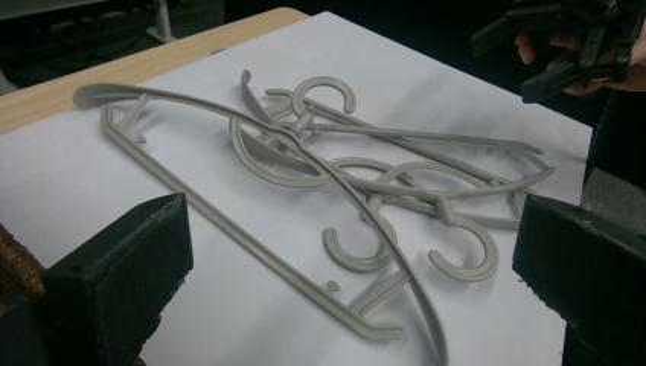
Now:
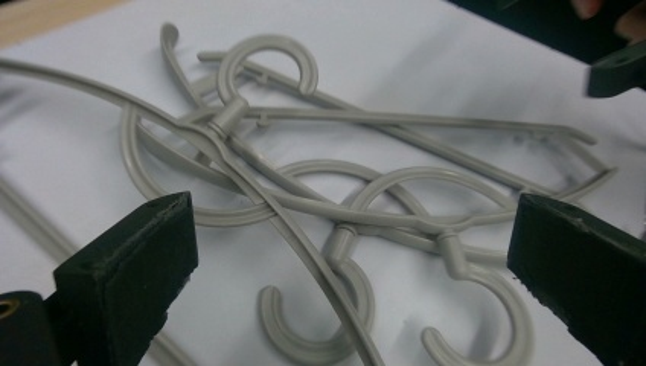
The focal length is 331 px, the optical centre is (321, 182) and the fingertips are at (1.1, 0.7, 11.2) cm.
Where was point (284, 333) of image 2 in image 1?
[342, 254]
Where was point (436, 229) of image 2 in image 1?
[434, 196]
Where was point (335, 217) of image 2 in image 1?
[368, 189]
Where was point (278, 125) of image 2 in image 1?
[323, 136]
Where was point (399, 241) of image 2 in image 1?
[410, 207]
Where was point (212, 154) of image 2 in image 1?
[292, 146]
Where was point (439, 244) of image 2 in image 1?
[436, 206]
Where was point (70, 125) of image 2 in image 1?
[188, 132]
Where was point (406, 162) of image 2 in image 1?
[410, 160]
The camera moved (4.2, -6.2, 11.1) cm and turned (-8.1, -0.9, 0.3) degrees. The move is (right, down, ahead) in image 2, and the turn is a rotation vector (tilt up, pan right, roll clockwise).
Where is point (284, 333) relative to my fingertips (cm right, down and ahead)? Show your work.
Match in image 1: (342, 254)
Lens distortion: small
Without the rotation = (342, 254) rotated by (8.1, 0.9, -0.3) degrees = (347, 206)
Shift in y = 206 - 333 = -127 px
Pixels from centre = 206 - 182 = 24 px
Depth = (focal length * move down - pixels from centre * move ahead) / shift = (331 * (-6.2) - 24 * 11.1) / (-127) = (-2052.2 - 266.4) / (-127) = -2318.6 / (-127) = 18.3 cm
Right of the camera = (x - centre x) * depth / focal length = (284 - 321) * 18.3 / 331 = -2.0 cm
Down from the camera = (y - centre y) * depth / focal length = (333 - 182) * 18.3 / 331 = 8.3 cm
From the fingertips = (right, down, depth) - fingertips = (-2.0, 8.3, 18.3) - (1.1, 0.7, 11.2) = (-3.1, 7.6, 7.1) cm
Between the fingers? no
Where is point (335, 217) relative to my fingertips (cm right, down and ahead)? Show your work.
Match in image 1: (368, 189)
Lens distortion: small
Without the rotation = (368, 189) rotated by (8.1, 0.9, -0.3) degrees = (374, 142)
Shift in y = 142 - 217 = -75 px
Pixels from centre = 142 - 182 = -40 px
Depth = (focal length * move down - pixels from centre * move ahead) / shift = (331 * (-6.2) - (-40) * 11.1) / (-75) = (-2052.2 - (-444)) / (-75) = -1608.2 / (-75) = 21.4 cm
Right of the camera = (x - centre x) * depth / focal length = (335 - 321) * 21.4 / 331 = 0.9 cm
Down from the camera = (y - centre y) * depth / focal length = (217 - 182) * 21.4 / 331 = 2.3 cm
From the fingertips = (right, down, depth) - fingertips = (0.9, 2.3, 21.4) - (1.1, 0.7, 11.2) = (-0.2, 1.6, 10.2) cm
Between the fingers? no
